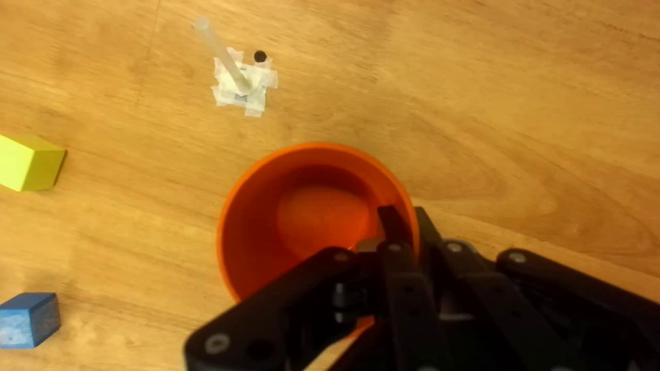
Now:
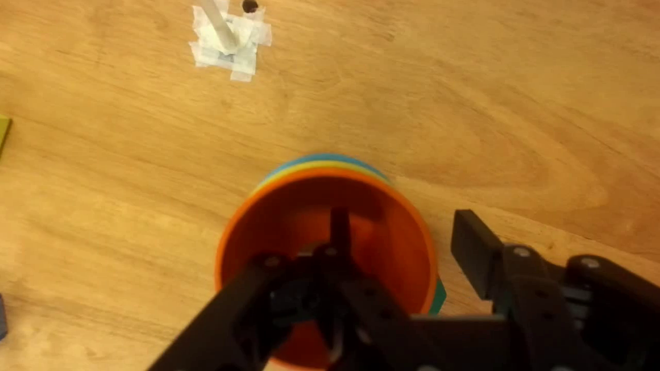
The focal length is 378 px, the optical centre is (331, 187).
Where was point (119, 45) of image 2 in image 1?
[154, 89]
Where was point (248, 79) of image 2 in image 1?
[259, 115]
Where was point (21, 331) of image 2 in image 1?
[72, 324]
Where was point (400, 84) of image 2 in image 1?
[382, 117]
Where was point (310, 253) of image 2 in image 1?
on the gripper
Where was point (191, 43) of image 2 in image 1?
[212, 87]
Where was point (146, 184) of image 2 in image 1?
[176, 201]
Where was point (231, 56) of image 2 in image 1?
[245, 97]
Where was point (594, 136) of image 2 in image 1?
[543, 156]
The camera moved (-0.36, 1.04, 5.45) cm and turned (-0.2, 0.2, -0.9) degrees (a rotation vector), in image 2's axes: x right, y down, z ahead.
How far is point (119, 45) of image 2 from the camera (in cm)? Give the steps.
Same point in image 1: (154, 89)
Lens distortion: small
Without the rotation = (154, 89) rotated by (0.2, -0.2, 0.9) degrees = (154, 85)
Parallax in y = 85 - 45 = 40 px
Pixels from centre = 85 - 187 = -102 px
Depth = (focal length × move down - pixels from centre × move ahead) / parallax = (378 × 1.04 - (-102) × 5.45) / 40 = (393.12 - (-555.9)) / 40 = 949.02 / 40 = 23.7 cm
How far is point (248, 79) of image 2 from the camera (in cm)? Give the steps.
Same point in image 1: (259, 115)
Lens distortion: small
Without the rotation = (259, 115) rotated by (0.2, -0.2, 0.9) degrees = (259, 112)
Parallax in y = 112 - 79 = 33 px
Pixels from centre = 112 - 187 = -75 px
Depth = (focal length × move down - pixels from centre × move ahead) / parallax = (378 × 1.04 - (-75) × 5.45) / 33 = (393.12 - (-408.75)) / 33 = 801.87 / 33 = 24.3 cm
